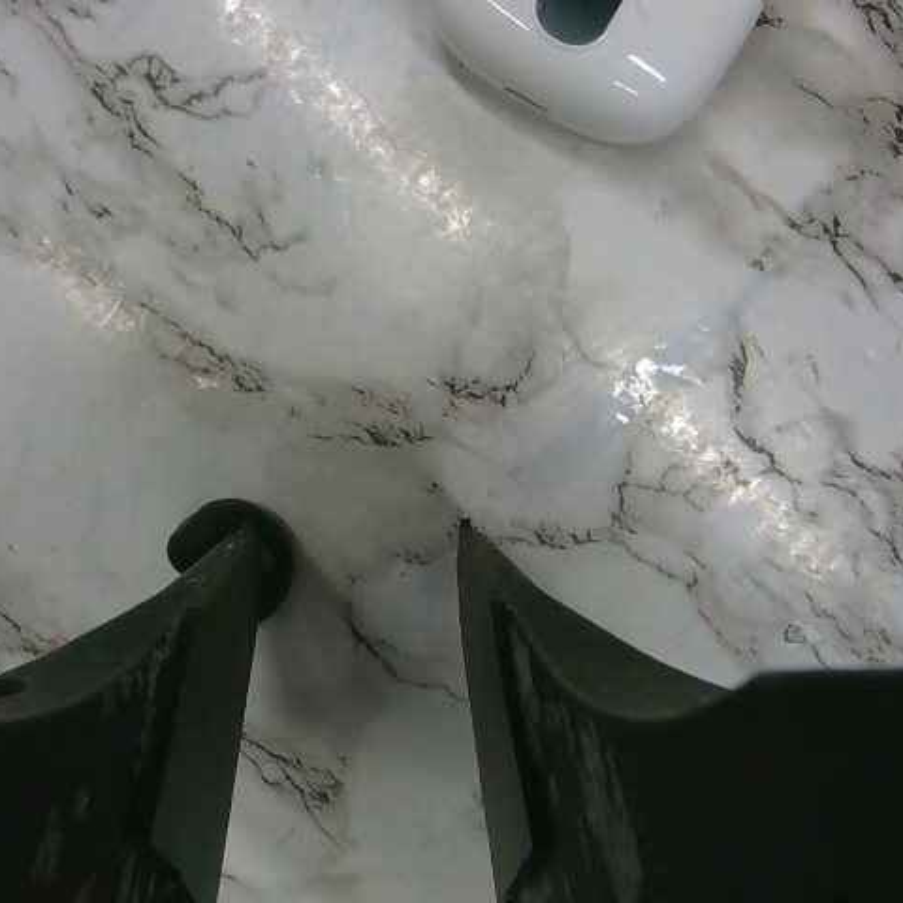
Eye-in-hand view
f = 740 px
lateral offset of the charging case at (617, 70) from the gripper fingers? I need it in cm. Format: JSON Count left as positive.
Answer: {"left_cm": -4.4}
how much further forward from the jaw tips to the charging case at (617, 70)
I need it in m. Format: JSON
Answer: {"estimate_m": 0.043}
